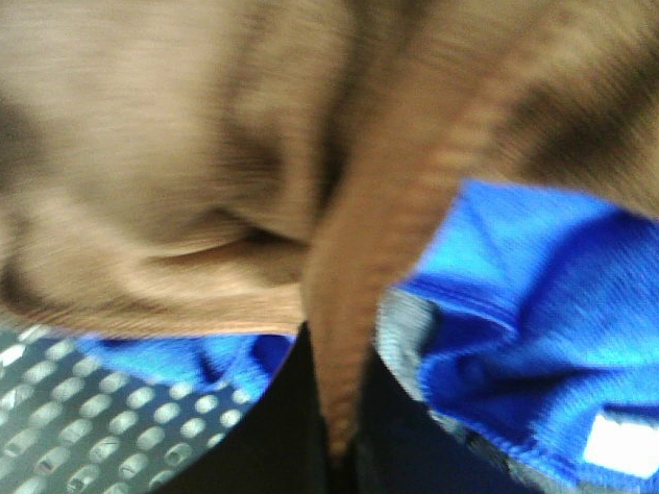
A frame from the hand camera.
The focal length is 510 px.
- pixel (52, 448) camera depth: 16.1cm
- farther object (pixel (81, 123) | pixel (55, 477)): Pixel (55, 477)
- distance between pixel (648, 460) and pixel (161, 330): 14.9cm
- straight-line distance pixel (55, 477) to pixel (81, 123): 10.5cm
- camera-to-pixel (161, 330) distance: 17.0cm
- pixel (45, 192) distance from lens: 14.2cm
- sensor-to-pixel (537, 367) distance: 14.7cm
